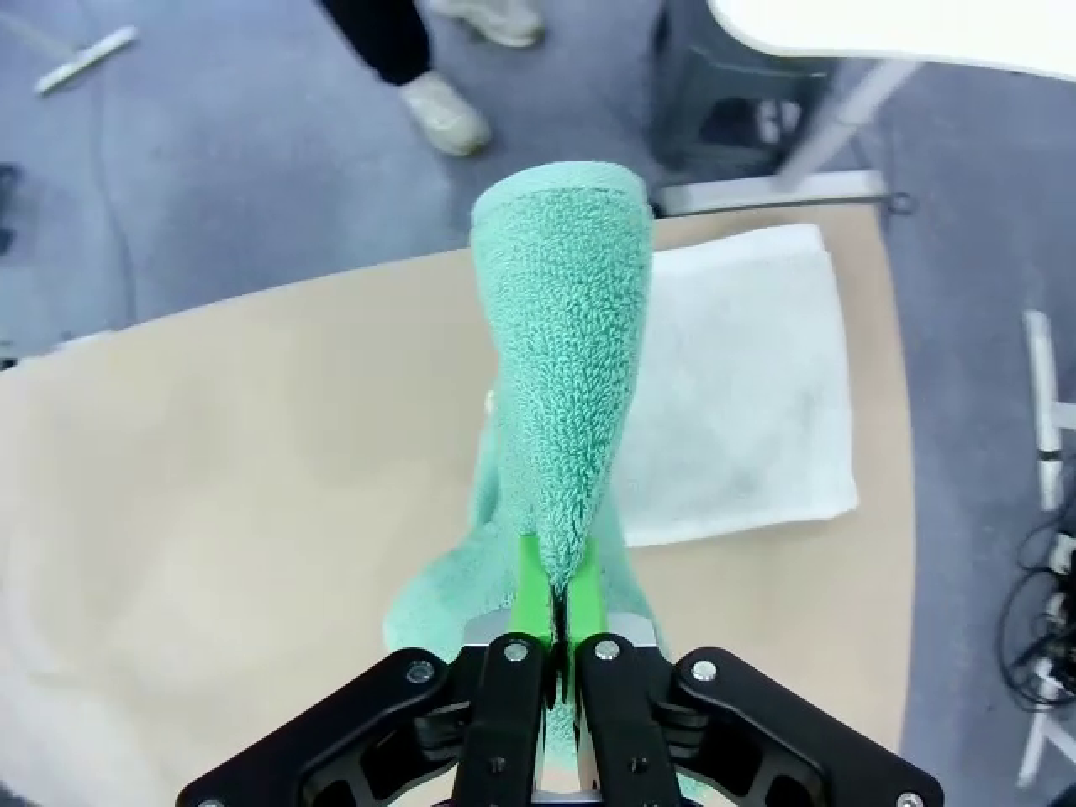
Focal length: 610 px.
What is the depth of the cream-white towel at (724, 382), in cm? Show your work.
True span ≈ 18.8 cm
Edges: (706, 244), (744, 528)
Span in pixels = √((744 − 706)² + (528 − 244)²) = 287 px
Distance = focal length × true span ÷ span in pixels = 610 × 18.8 ÷ 287 = 40.0 cm
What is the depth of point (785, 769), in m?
0.077
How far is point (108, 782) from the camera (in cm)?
49.6
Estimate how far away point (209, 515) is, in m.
0.441
